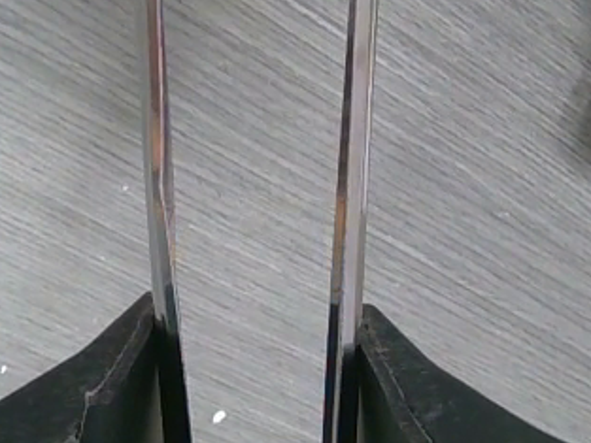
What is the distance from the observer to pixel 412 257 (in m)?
0.277

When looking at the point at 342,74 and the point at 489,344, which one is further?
the point at 489,344

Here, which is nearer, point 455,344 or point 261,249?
point 261,249

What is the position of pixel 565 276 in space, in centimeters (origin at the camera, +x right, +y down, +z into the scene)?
(10.7, 2.2, 29.5)

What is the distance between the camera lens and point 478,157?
27.1 cm

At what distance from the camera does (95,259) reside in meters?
0.250

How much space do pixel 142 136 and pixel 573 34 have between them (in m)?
0.155

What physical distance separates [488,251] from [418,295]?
0.103ft

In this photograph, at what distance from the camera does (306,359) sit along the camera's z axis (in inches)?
11.05

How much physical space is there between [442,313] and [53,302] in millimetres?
145

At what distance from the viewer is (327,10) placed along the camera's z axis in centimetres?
24.2

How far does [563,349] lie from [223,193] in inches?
6.23

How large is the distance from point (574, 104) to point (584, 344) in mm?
101

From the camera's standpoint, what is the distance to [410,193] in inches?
10.59

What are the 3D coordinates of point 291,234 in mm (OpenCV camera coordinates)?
(-1, 5, 264)

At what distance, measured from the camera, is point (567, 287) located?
0.975 ft

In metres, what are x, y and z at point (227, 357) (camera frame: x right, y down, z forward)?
(-0.025, 0.050, 0.273)

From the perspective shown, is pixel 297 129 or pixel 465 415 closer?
pixel 465 415

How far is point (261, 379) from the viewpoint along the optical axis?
10.98 inches

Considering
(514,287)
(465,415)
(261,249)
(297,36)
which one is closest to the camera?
(465,415)

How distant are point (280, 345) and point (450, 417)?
0.637ft

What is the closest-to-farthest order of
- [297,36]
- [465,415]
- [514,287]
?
[465,415]
[297,36]
[514,287]

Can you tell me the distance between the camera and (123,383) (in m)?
0.096
